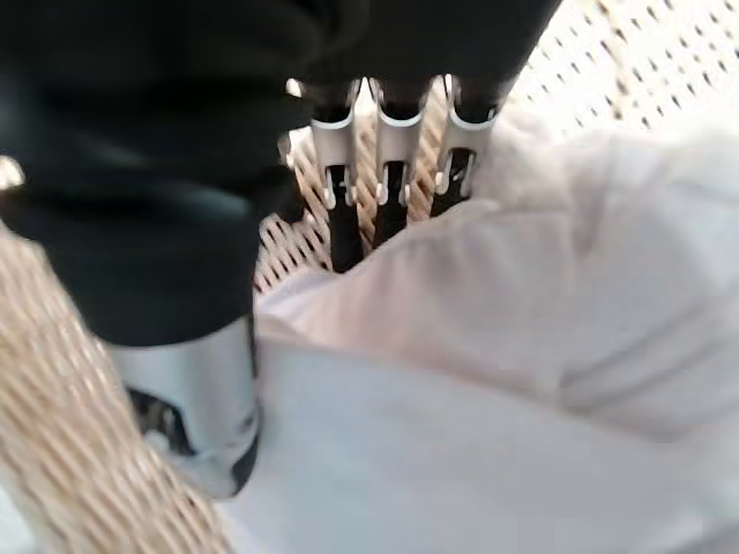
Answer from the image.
- nearest to cam (the spot at (497,179)|the spot at (273,72)): The spot at (273,72)
- viewer distance to the spot at (681,364): 13 centimeters
- distance camera to the spot at (276,89): 7 centimeters
- the spot at (288,431) or the spot at (613,236) in front: The spot at (288,431)
